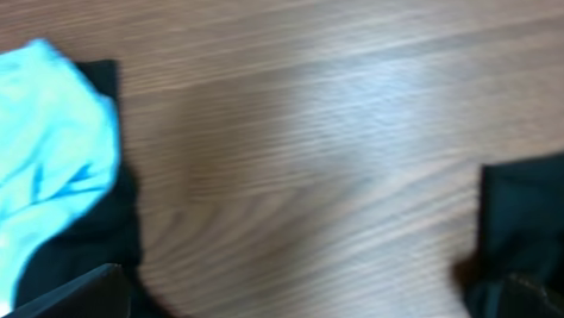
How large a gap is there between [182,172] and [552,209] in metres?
0.279

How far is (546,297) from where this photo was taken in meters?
0.074

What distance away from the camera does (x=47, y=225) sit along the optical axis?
265 mm

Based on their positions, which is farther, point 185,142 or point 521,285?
point 185,142

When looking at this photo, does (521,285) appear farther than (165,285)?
No

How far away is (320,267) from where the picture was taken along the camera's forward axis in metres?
0.296

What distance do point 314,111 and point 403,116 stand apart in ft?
0.221

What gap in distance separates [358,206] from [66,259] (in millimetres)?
205

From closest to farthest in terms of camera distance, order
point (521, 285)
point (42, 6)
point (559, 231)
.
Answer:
point (521, 285) < point (559, 231) < point (42, 6)

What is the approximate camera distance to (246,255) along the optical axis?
0.299 metres

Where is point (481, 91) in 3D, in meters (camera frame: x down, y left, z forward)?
(-0.051, -0.151, 0.279)

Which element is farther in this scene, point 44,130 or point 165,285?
point 165,285

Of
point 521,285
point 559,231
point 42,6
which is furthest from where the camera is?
point 42,6

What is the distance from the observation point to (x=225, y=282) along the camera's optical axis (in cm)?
30.1

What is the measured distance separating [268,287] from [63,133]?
180mm

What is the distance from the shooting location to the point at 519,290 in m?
0.083

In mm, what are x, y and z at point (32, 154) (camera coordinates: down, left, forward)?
(-3, 165, 271)

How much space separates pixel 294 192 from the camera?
0.961ft

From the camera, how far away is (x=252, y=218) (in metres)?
0.296

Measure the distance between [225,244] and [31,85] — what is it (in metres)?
0.173

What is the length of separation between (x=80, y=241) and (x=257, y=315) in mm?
137

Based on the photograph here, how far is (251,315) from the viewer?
302 millimetres

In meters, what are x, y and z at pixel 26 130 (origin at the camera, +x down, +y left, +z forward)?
(-0.019, 0.171, 0.274)
